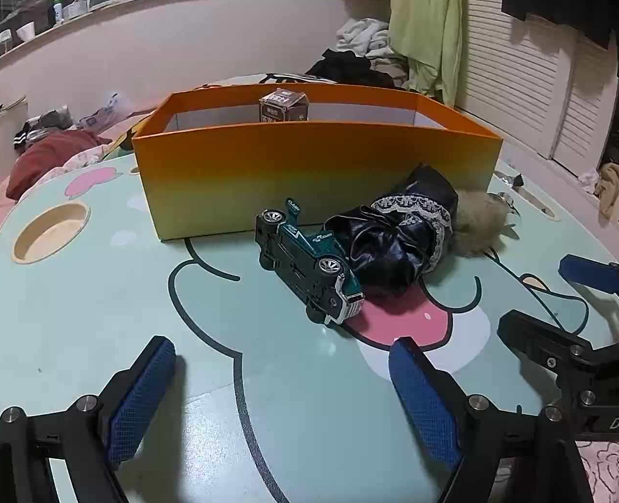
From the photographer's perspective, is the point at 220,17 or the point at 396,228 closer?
the point at 396,228

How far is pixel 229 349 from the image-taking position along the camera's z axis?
12.0 centimetres

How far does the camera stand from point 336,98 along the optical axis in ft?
0.82

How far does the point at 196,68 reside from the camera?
1.11m

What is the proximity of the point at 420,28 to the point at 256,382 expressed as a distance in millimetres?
1296

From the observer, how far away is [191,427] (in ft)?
0.30

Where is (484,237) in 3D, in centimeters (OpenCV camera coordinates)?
(11.5, -1.0, 17.3)

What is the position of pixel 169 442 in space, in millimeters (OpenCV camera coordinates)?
(-50, 71, 86)

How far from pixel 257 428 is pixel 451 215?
141 millimetres

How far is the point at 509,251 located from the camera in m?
0.19

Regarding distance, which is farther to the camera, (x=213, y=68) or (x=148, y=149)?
(x=213, y=68)

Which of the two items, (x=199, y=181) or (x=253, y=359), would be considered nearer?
(x=253, y=359)

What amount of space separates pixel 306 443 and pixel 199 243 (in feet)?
0.41

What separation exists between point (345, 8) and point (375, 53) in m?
0.30

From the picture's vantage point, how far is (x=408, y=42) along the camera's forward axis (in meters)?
0.96

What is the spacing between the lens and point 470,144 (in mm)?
169

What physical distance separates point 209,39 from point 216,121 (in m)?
1.21

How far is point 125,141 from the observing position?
283mm

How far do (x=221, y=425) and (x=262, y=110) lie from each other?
0.21 metres

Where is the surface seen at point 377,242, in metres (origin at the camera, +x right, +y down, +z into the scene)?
(0.031, -0.004, 0.133)

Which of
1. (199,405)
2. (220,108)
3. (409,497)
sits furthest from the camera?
(220,108)

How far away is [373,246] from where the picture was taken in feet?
0.44

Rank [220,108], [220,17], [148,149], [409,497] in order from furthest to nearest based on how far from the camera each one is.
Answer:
[220,17], [220,108], [148,149], [409,497]
